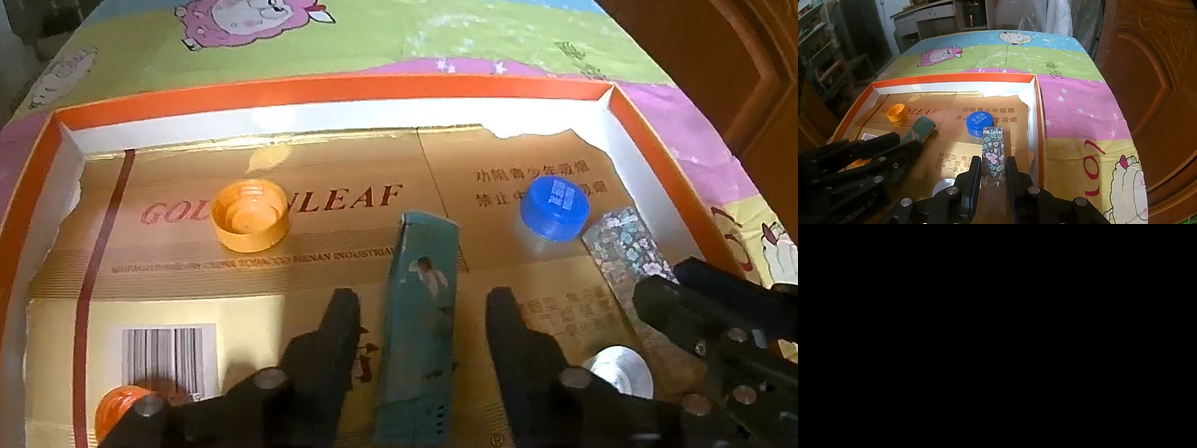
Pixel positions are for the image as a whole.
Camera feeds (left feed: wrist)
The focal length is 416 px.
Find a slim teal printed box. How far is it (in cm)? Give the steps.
Position in the image: (418, 329)
Endpoints: (383, 326), (454, 332)
Size in pixels = √((454 − 383)² + (332 − 326)²) = 71 px
Physical size ≈ 2.2 cm
Depth = focal length × physical size / size in pixels = 416 × 2.2 / 71 = 12.9 cm
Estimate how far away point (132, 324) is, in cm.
11.2
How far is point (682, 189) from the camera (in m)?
0.17
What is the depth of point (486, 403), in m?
0.12
